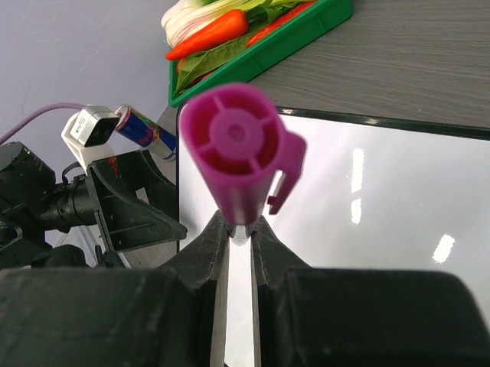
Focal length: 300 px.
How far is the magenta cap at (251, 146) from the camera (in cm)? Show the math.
True size ≈ 1.7 cm
Endpoints: (201, 173), (285, 129)
Apparent size = sqrt((285 - 201)^2 + (173 - 129)^2) = 95 px
Distance = focal length * true size / apparent size = 300 * 1.7 / 95 = 5.4 cm
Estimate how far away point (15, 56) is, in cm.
55.5
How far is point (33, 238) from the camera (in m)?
0.363
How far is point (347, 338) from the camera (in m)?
0.030
